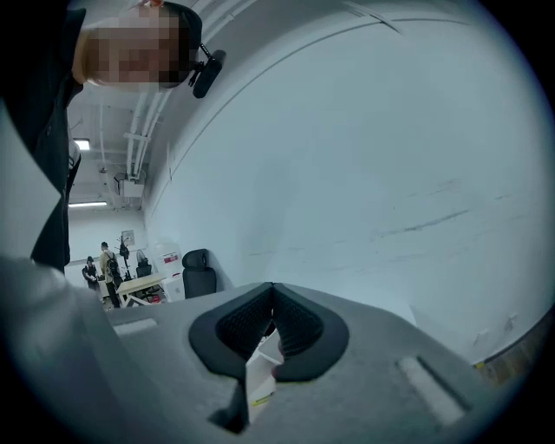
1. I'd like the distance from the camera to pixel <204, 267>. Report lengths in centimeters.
87.7 centimeters
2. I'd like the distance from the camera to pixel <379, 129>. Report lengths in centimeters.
31.7 centimeters
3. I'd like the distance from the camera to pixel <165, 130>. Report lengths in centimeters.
141.4 centimeters
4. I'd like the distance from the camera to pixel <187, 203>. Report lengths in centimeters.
107.5 centimeters
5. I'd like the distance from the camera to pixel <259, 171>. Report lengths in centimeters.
60.5 centimeters
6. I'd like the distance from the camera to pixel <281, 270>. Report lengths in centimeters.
60.9 centimeters
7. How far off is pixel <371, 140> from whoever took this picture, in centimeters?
34.1 centimeters
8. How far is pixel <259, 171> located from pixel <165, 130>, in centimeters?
213.3 centimeters
